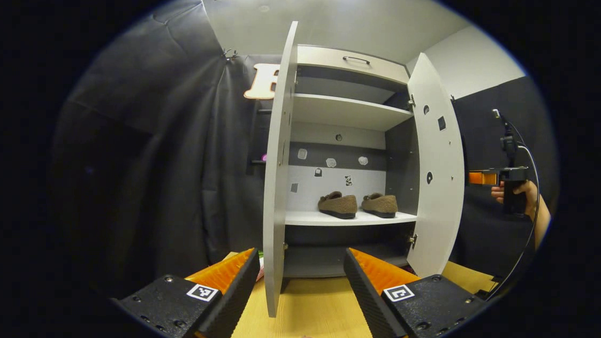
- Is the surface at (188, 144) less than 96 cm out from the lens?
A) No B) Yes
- B
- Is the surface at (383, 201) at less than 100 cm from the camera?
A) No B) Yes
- B
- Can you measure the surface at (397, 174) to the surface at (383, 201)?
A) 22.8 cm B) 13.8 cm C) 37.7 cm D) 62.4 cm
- A
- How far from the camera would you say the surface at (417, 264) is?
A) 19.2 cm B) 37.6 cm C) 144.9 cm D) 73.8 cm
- B
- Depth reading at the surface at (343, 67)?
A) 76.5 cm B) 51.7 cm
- B
